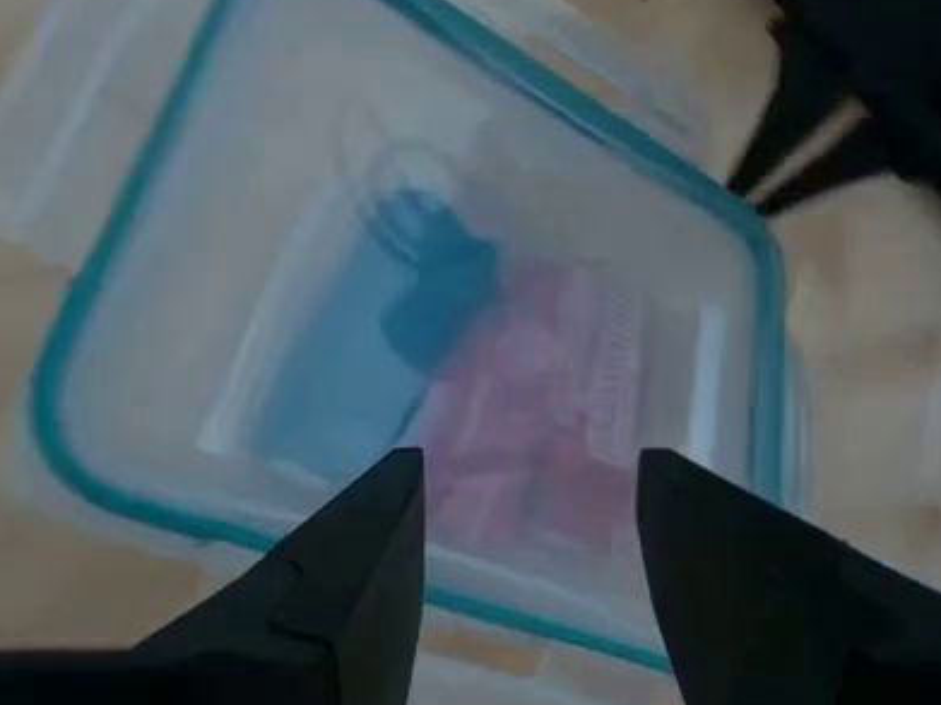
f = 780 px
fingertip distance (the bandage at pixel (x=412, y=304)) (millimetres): 205
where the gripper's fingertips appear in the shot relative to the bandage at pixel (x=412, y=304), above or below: below
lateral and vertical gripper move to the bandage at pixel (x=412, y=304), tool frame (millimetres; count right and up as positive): [-31, -35]
